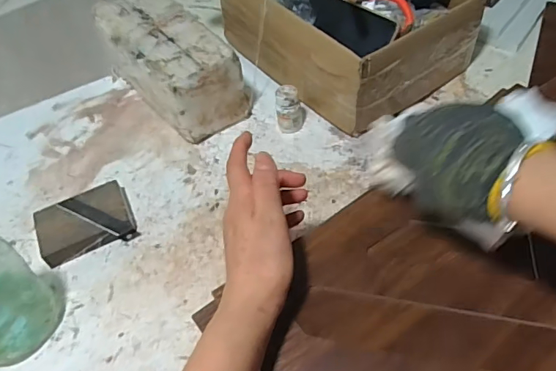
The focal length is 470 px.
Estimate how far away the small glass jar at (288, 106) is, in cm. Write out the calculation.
Opposite edges: (286, 84), (293, 133)
Real size: about 6.5 cm
Size in the image = sqrt((293 - 286)^2 + (133 - 84)^2) = 49 px
Distance from the camera = focal length * real size / size in the image = 470 * 6.5 / 49 = 62.3 cm
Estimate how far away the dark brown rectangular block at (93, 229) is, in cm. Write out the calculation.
Opposite edges: (36, 239), (130, 205)
Real size: about 11.6 cm
Size in the image = sqrt((130 - 36)^2 + (239 - 205)^2) = 100 px
Distance from the camera = focal length * real size / size in the image = 470 * 11.6 / 100 = 54.5 cm
